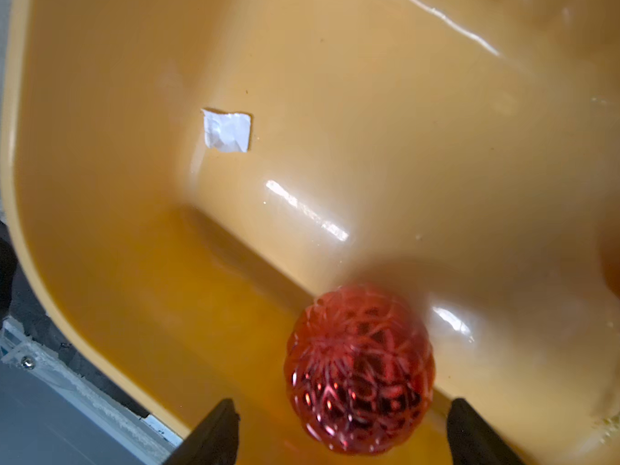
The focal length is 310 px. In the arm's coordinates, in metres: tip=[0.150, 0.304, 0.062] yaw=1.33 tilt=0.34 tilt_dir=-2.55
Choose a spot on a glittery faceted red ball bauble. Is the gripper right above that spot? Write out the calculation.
Glittery faceted red ball bauble: at (359, 362)
Where the gripper would land: (345, 411)
Offset right in the image ≈ 0.003 m
Offset up in the image ≈ 0.013 m
Image right, in the arm's axes = (cos(yaw), sin(yaw)) = (cos(1.33), sin(1.33)) = (0.238, 0.971)
Image up, in the arm's axes = (-sin(yaw), cos(yaw)) = (-0.971, 0.238)
Move = offset right · image right + offset up · image up = 0.003 · (0.238, 0.971) + 0.013 · (-0.971, 0.238) = (-0.012, 0.006) m
Target = tip + move = (0.150, 0.304) + (-0.012, 0.006) = (0.138, 0.310) m
Length of the move = √((-0.012)² + 0.006²) = 0.013 m
Lined up (within 0.02 m)? 0.013 < 0.02, so yes
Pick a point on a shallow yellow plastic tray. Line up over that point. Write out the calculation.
Shallow yellow plastic tray: at (493, 122)
Where the gripper would land: (345, 411)
Offset right in the image ≈ 0.042 m
Offset up in the image ≈ 0.084 m
Image right, in the arm's axes = (cos(yaw), sin(yaw)) = (cos(1.33), sin(1.33)) = (0.238, 0.971)
Image up, in the arm's axes = (-sin(yaw), cos(yaw)) = (-0.971, 0.238)
Move = offset right · image right + offset up · image up = 0.042 · (0.238, 0.971) + 0.084 · (-0.971, 0.238) = (-0.072, 0.061) m
Target = tip + move = (0.150, 0.304) + (-0.072, 0.061) = (0.078, 0.365) m
Length of the move = √((-0.072)² + 0.061²) = 0.094 m
Lined up already (within 0.02 m)? 0.094 ≥ 0.02, so no
